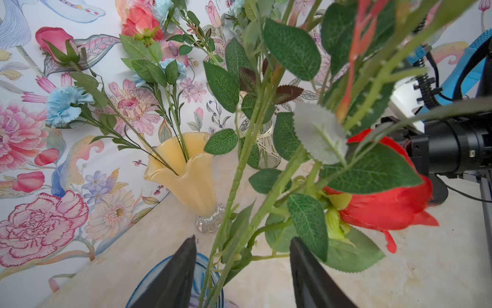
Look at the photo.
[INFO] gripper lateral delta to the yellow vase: left by 10.3 cm
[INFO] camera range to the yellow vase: 33.4 cm
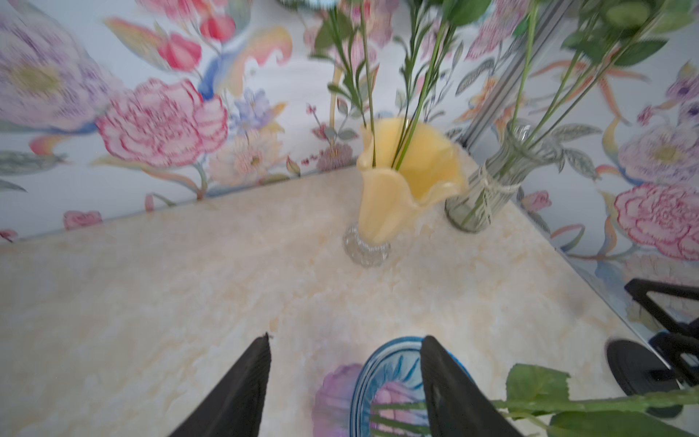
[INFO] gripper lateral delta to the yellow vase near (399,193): right by 5.8 cm
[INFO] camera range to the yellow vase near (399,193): 27.0 cm
